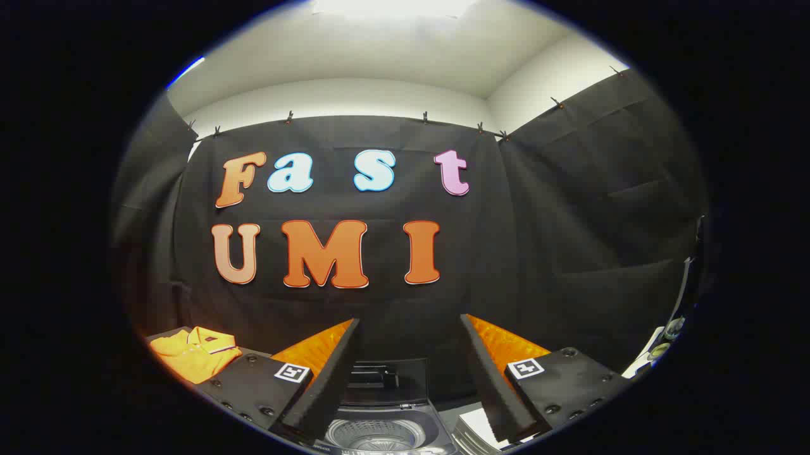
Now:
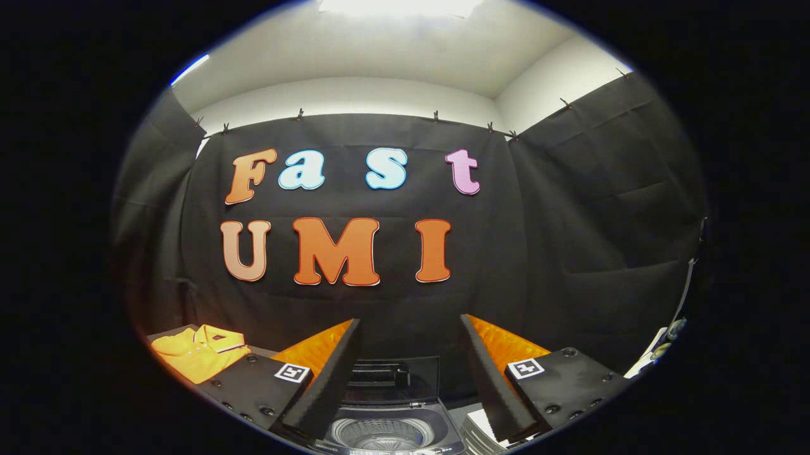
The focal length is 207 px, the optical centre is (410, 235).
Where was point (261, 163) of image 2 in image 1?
[250, 166]
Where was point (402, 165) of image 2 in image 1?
[390, 167]
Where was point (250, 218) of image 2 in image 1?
[240, 222]
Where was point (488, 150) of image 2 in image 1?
[478, 151]
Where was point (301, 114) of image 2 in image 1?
[291, 116]
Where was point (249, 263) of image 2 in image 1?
[240, 266]
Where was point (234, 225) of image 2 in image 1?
[224, 229]
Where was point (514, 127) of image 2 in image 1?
[504, 127]
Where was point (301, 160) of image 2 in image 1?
[290, 163]
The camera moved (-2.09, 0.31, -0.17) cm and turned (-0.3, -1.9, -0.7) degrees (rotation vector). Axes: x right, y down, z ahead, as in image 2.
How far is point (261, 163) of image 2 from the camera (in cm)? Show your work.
Same point in image 1: (250, 166)
Lens distortion: too large to triangulate
Depth by eye ≈ 83.5 cm
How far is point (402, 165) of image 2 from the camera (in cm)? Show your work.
Same point in image 1: (390, 167)
Lens distortion: too large to triangulate
Depth by eye ≈ 96.4 cm
